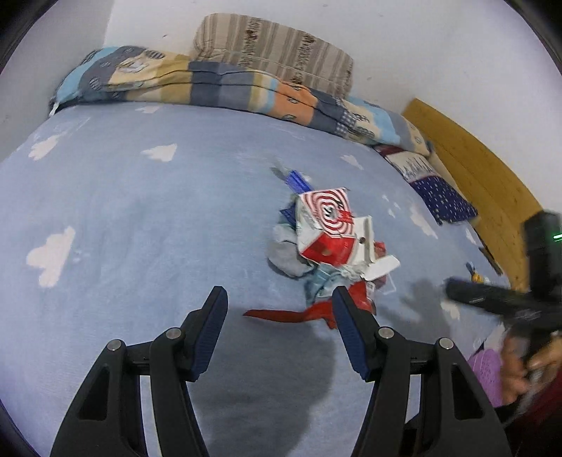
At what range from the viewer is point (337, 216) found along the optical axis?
0.250 meters

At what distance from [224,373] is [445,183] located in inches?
42.61

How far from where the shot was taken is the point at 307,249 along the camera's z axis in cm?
23.4

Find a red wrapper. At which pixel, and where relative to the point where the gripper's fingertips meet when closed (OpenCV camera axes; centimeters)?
(298, 314), offset (2.2, 6.2, 11.3)

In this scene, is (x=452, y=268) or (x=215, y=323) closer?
(x=215, y=323)

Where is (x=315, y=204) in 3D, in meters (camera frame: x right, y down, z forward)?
(0.040, -0.032, 0.238)

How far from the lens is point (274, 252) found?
0.824 feet

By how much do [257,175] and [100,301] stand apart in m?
0.352

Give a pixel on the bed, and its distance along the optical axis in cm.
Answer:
(141, 211), 26.4 cm

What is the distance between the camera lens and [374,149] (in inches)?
37.33

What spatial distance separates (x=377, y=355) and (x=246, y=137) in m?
0.578

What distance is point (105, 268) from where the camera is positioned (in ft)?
0.629

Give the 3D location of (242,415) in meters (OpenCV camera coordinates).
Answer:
(-0.035, 0.172, 0.147)

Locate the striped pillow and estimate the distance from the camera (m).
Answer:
[274,49], 0.705 m

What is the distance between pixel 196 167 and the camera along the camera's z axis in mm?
376

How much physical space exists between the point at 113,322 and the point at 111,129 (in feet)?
1.641

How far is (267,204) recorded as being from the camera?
0.368m

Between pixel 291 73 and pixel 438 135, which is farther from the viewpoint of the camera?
pixel 438 135

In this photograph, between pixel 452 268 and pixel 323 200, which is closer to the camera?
pixel 323 200

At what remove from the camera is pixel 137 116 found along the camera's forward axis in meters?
0.461
